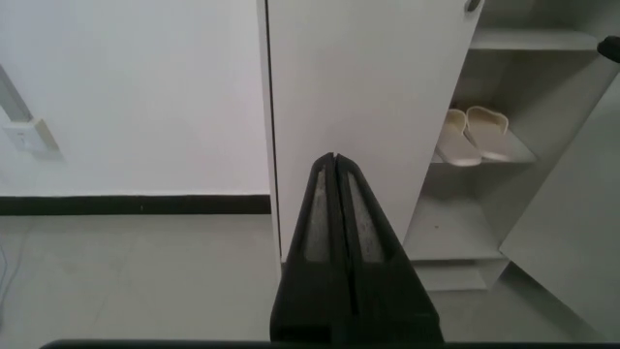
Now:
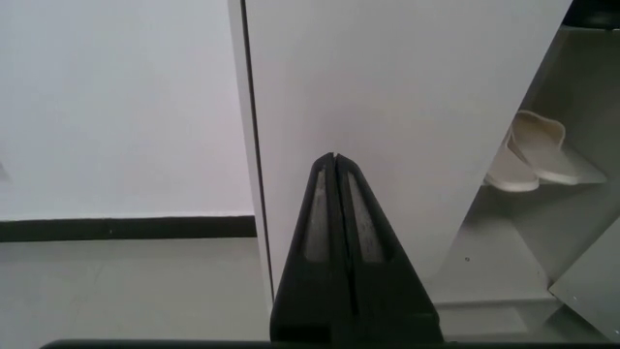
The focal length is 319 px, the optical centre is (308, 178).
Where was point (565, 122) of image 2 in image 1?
[508, 115]
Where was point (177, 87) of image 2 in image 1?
[206, 86]
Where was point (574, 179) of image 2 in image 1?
[510, 158]
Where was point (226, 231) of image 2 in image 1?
[239, 207]
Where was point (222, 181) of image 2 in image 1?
[238, 164]
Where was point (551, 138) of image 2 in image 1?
[499, 127]
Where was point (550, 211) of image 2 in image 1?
[502, 187]
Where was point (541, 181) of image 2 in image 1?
[483, 159]
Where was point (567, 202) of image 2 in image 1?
[512, 179]
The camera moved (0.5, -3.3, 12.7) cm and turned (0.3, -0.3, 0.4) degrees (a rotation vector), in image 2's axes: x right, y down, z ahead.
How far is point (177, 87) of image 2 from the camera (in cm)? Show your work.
Same point in image 1: (206, 86)
Lens distortion: small
Without the rotation = (206, 86) rotated by (-0.3, 0.3, -0.4) degrees = (207, 89)
Disparity in x = 207 - 177 = 30 px
Pixels from centre = 207 - 308 = -101 px
Depth = (focal length * move right - pixels from centre * move ahead) / disparity = (319 * 0.5 - (-101) * 12.7) / 30 = (159.5 - (-1282.7)) / 30 = 1442.2 / 30 = 48.1 cm
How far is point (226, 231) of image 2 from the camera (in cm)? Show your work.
Same point in image 1: (239, 207)
Lens distortion: small
Without the rotation = (239, 207) rotated by (-0.3, 0.3, -0.4) degrees = (241, 209)
Disparity in y = 209 - 231 = -22 px
Pixels from centre = 209 - 178 = 31 px
Depth = (focal length * move down - pixels from centre * move ahead) / disparity = (319 * (-3.3) - 31 * 12.7) / (-22) = (-1052.7 - 393.7) / (-22) = -1446.4 / (-22) = 65.7 cm
